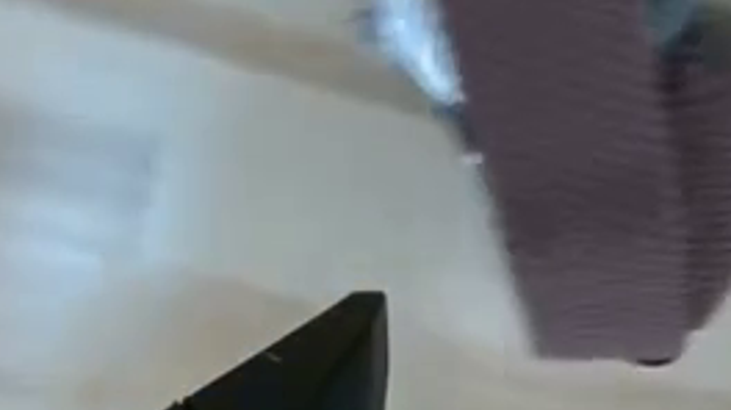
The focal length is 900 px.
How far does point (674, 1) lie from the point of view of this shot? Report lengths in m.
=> Roughly 0.098 metres.
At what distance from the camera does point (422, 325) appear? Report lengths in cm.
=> Its depth is about 15.7 centimetres.
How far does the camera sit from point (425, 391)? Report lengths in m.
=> That's 0.169 metres.
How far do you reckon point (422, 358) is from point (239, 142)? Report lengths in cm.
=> Approximately 5.6 centimetres.
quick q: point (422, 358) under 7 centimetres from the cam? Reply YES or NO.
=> NO
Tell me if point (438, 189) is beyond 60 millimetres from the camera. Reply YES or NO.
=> YES
